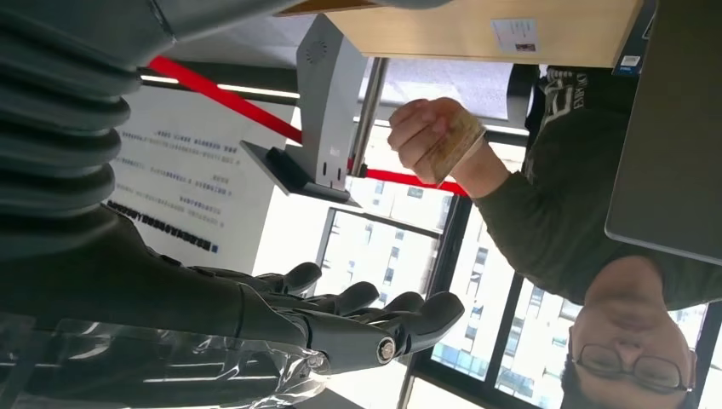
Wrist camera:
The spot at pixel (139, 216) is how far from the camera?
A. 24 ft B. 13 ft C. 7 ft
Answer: B
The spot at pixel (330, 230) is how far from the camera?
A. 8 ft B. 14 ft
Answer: B
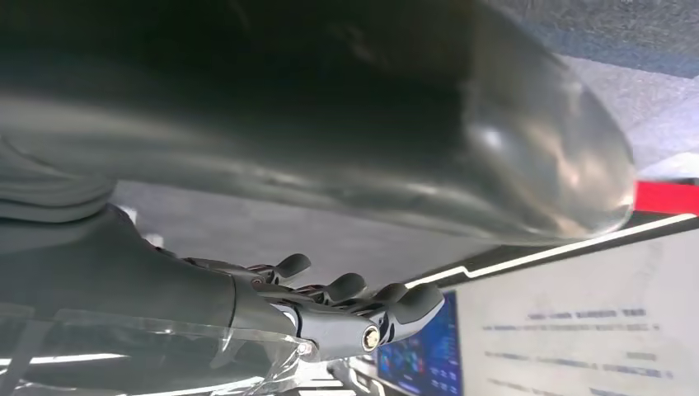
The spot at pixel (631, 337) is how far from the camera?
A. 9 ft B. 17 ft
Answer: A
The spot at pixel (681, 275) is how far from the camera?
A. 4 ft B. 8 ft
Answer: B
